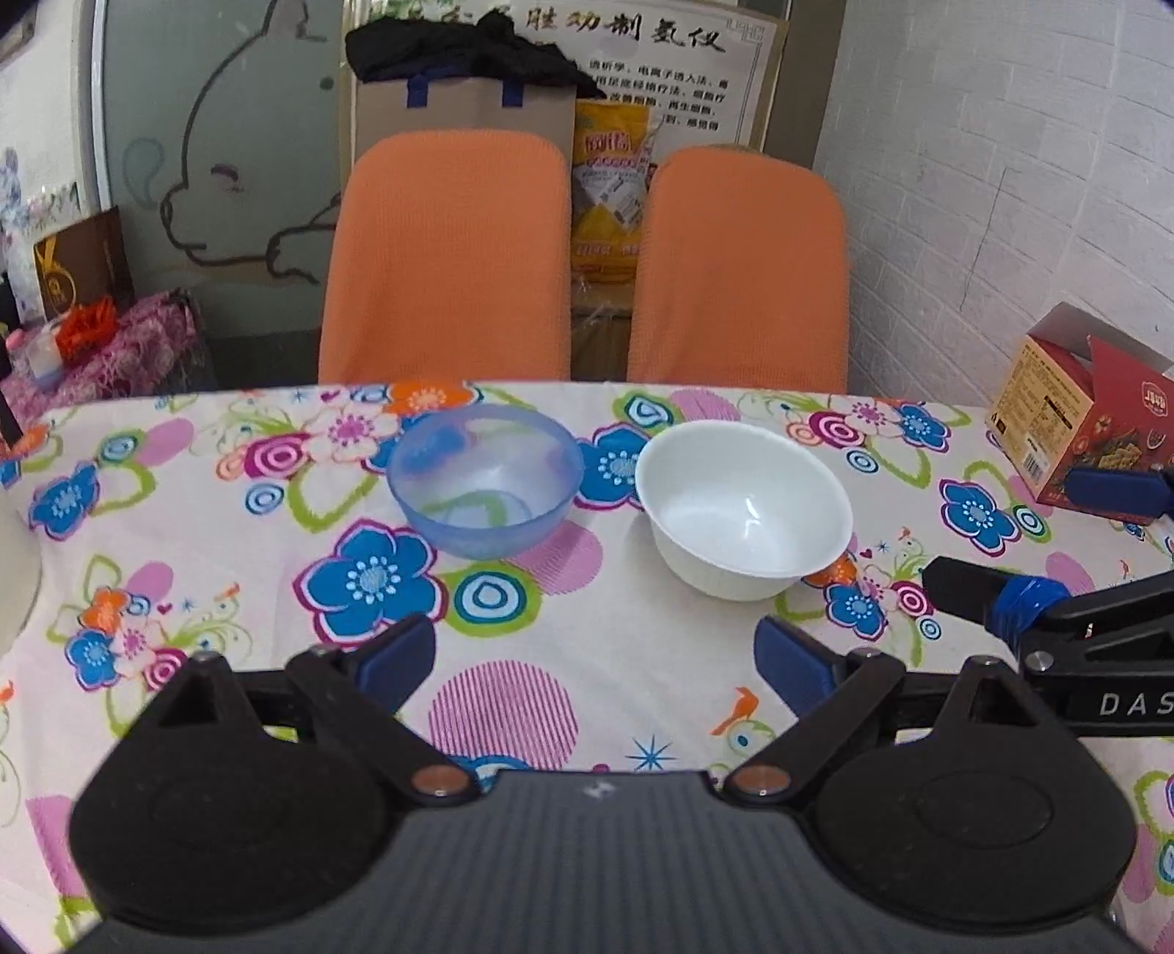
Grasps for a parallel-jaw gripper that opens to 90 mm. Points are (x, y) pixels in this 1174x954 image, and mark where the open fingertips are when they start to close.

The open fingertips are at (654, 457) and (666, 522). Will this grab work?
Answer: No

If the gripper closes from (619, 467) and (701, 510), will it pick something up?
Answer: Yes

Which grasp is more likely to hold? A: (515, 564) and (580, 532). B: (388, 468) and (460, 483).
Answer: B

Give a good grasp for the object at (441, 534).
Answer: [[533, 497], [597, 494]]

